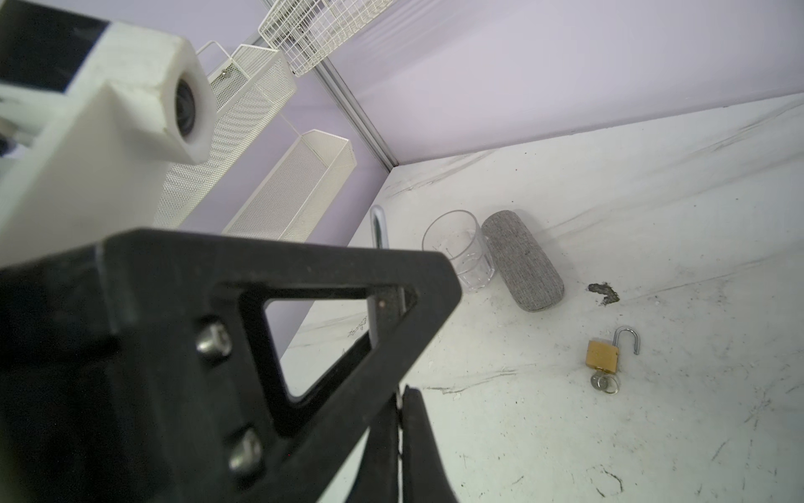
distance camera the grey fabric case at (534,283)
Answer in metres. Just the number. 0.335
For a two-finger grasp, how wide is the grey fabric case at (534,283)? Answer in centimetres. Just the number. 5.8
